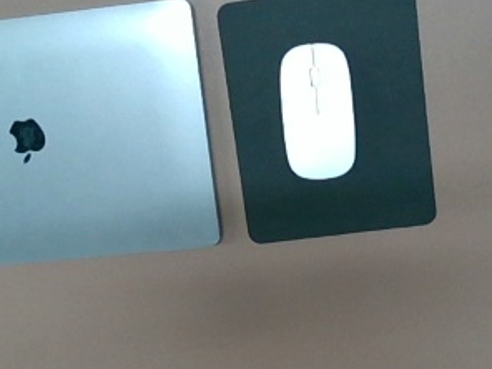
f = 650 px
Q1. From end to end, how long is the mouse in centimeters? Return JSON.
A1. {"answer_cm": 11.6}

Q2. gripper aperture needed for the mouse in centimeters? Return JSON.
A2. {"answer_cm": 6.0}

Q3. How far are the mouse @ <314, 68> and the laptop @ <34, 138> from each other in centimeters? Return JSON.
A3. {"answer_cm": 24.8}

